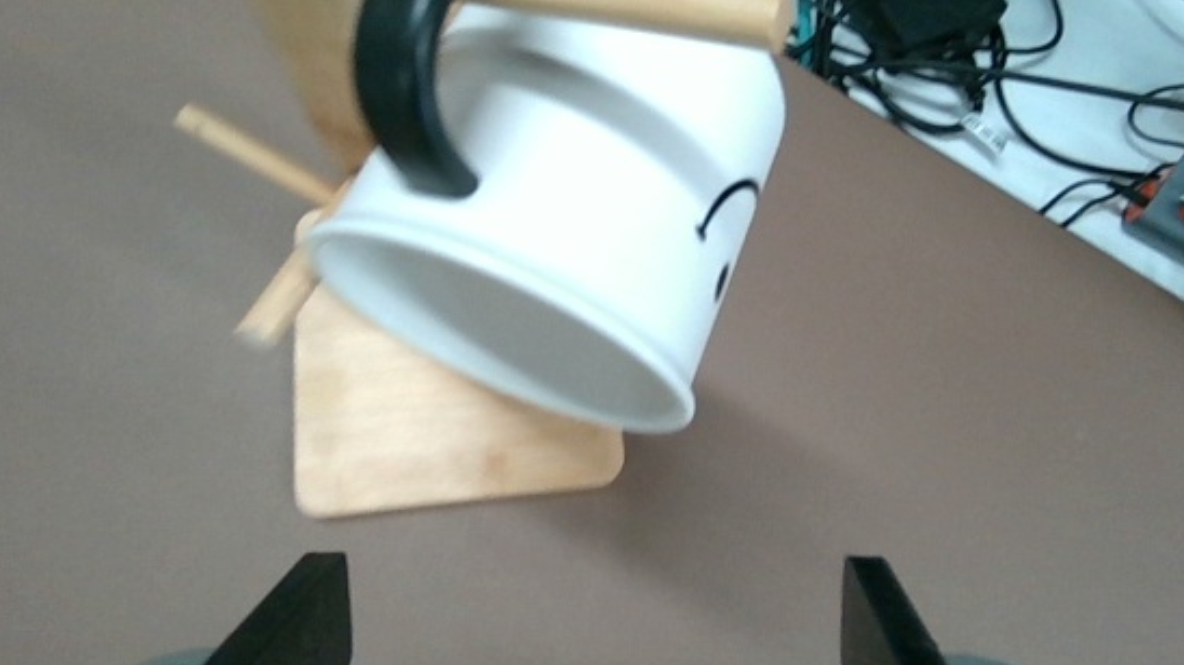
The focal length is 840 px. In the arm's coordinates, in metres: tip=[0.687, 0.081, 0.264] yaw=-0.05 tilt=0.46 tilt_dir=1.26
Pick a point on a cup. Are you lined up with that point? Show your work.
Cup: at (577, 212)
Spot straight below the gripper: (563, 598)
Error right in the picture ~ -0.006 m
Error up in the picture ~ 0.071 m
Picture right, in the arm's axes = (cos(yaw), sin(yaw)) = (cos(-0.05), sin(-0.05)) = (0.999, -0.050)
Picture up, in the arm's axes = (-sin(yaw), cos(yaw)) = (0.050, 0.999)
Move = error right * picture right + error up * picture up = -0.006 * (0.999, -0.050) + 0.071 * (0.050, 0.999) = (-0.002, 0.071) m
New position = tip + move = (0.687, 0.081) + (-0.002, 0.071) = (0.685, 0.152) m
Distance to move = sqrt((-0.002)**2 + 0.071**2) = 0.071 m
Lined up (within 0.02 m)? 0.071 >= 0.02, so no
